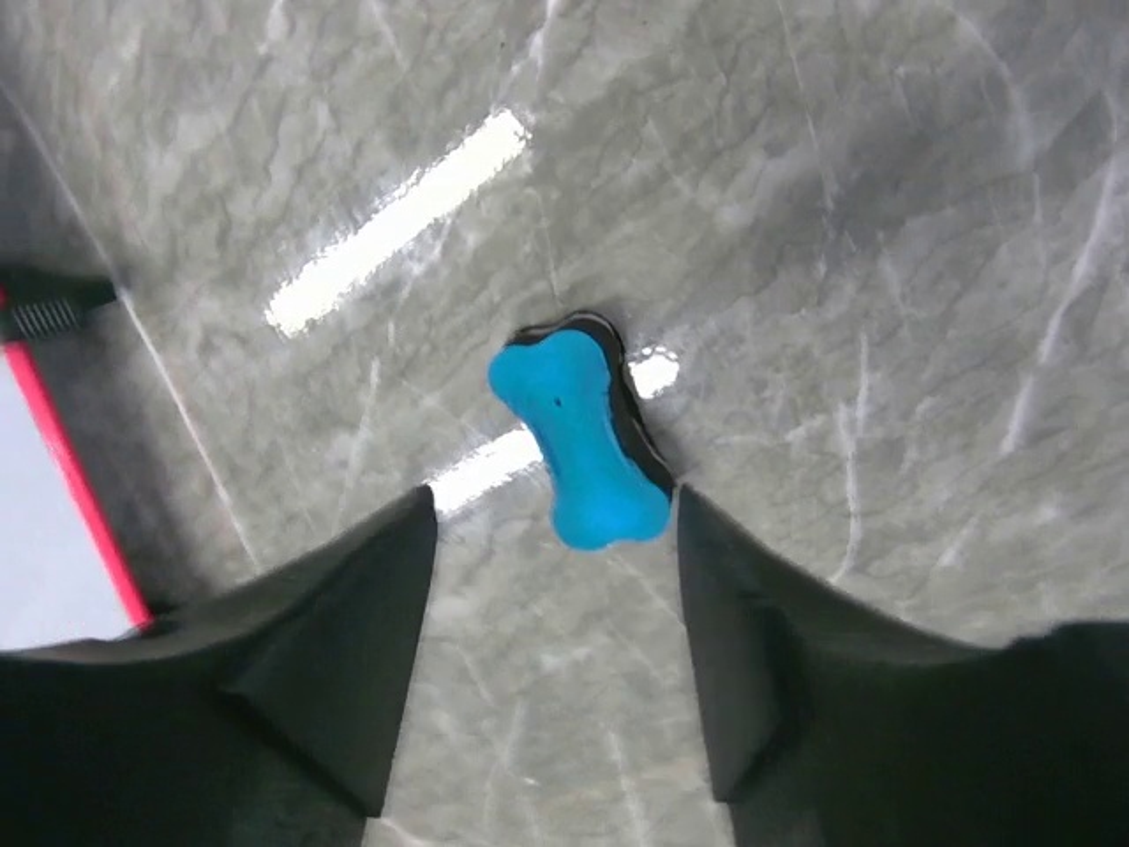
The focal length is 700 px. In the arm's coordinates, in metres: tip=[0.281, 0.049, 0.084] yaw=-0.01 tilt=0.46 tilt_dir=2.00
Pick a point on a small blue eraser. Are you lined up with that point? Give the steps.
Small blue eraser: pixel (558, 374)
Going straight down, the gripper lands at: (601, 400)
Offset right in the picture ~ -0.012 m
Offset up in the picture ~ 0.007 m
Picture right, in the arm's axes = (cos(yaw), sin(yaw)) = (cos(-0.01), sin(-0.01)) = (1.000, -0.010)
Picture up, in the arm's axes = (-sin(yaw), cos(yaw)) = (0.010, 1.000)
Move = offset right * picture right + offset up * picture up = -0.012 * (1.000, -0.010) + 0.007 * (0.010, 1.000) = (-0.012, 0.007) m
Target = tip + move = (0.281, 0.049) + (-0.012, 0.007) = (0.269, 0.056) m
Length of the move = sqrt((-0.012)**2 + 0.007**2) = 0.014 m
Lined up (within 0.02 m)? 0.014 < 0.02, so yes
